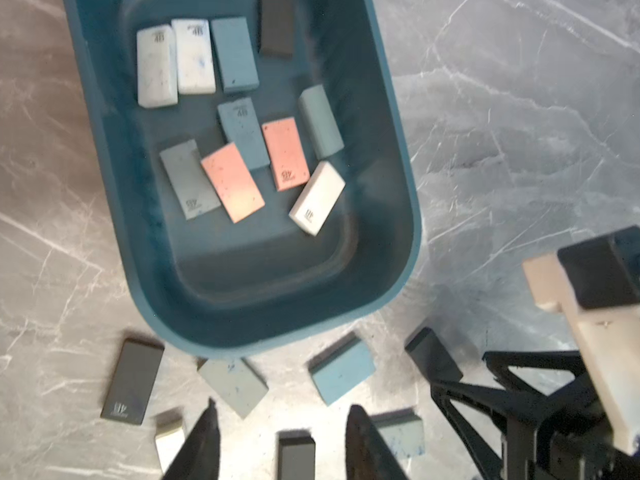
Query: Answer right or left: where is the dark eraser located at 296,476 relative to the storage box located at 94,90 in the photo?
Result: right
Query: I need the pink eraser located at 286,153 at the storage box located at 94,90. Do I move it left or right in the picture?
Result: left
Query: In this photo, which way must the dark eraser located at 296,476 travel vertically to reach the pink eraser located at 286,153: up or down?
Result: up
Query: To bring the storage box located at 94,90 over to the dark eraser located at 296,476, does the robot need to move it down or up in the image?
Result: down
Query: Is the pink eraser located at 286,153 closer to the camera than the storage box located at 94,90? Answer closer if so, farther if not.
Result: farther
